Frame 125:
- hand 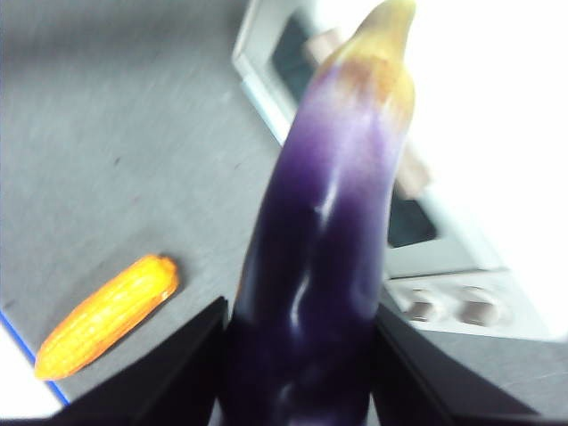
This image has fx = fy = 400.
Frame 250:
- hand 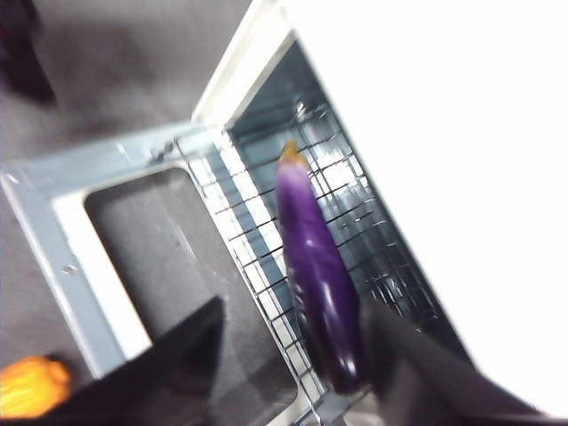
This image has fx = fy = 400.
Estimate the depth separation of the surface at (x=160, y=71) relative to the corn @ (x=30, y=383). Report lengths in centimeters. about 15.3 centimeters
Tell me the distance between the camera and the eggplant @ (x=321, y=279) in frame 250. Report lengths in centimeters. about 25.9 centimeters
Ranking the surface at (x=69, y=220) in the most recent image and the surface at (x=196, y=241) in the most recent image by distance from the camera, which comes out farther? the surface at (x=196, y=241) in the most recent image
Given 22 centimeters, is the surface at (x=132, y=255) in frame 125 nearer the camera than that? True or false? false
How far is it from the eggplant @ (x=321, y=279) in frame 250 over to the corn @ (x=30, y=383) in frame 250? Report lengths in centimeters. about 19.1 centimeters
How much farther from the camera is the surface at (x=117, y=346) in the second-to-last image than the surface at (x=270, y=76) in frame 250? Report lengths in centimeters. 8.9 centimeters
